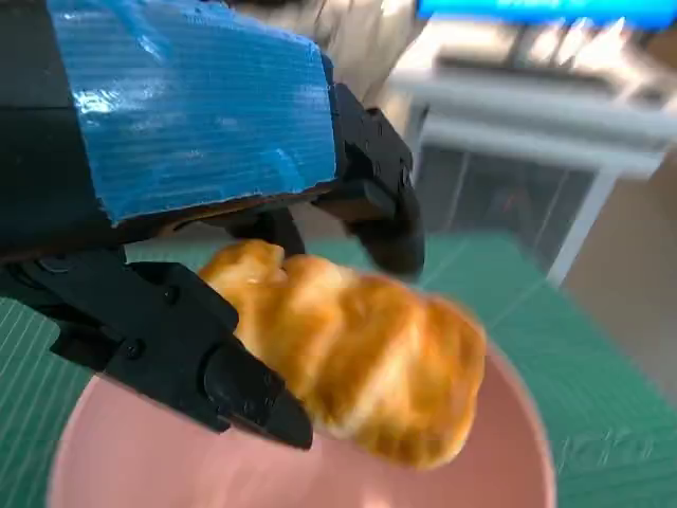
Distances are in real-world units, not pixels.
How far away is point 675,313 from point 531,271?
1.564 metres

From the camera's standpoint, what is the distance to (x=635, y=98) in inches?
36.49

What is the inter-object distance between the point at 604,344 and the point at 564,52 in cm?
106.0

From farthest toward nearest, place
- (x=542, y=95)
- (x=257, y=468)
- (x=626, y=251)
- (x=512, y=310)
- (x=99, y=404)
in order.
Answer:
(x=626, y=251)
(x=542, y=95)
(x=512, y=310)
(x=257, y=468)
(x=99, y=404)

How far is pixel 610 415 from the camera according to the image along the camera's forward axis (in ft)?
0.989

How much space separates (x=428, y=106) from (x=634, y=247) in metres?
1.512

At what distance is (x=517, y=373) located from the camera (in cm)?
32.9

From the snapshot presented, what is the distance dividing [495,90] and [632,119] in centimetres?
27.9

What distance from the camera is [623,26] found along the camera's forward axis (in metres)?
0.952

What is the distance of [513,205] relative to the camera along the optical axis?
1.390 meters

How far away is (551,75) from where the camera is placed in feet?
3.412

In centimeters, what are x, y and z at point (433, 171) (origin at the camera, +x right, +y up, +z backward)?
(28.5, 25.2, -123.4)

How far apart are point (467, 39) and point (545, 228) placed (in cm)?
68.2

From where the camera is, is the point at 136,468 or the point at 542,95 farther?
the point at 542,95

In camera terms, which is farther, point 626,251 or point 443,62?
point 626,251

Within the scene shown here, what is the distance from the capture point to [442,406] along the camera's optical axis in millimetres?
116

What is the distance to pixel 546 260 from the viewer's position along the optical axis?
148.8 cm

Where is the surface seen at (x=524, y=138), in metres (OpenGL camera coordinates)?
(0.423, 0.269, -0.935)

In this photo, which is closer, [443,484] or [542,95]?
[443,484]

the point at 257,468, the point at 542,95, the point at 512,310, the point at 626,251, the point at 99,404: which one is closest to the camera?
the point at 99,404

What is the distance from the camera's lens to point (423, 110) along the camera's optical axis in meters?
1.007

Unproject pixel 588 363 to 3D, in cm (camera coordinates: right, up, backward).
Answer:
(20.9, -8.9, -34.2)
